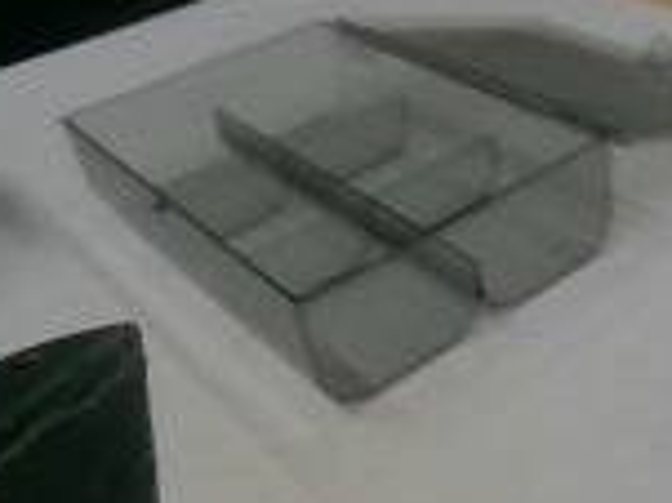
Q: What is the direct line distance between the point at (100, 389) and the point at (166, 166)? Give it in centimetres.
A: My estimate is 36.3 centimetres.
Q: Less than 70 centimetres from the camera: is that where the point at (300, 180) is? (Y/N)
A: Y.
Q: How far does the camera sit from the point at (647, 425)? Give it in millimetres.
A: It's roughly 263 millimetres from the lens.
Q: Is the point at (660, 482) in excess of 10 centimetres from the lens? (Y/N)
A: Y.
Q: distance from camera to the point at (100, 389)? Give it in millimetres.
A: It's 82 millimetres away.
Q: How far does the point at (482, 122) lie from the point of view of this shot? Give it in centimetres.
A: It's roughly 37.4 centimetres from the lens.
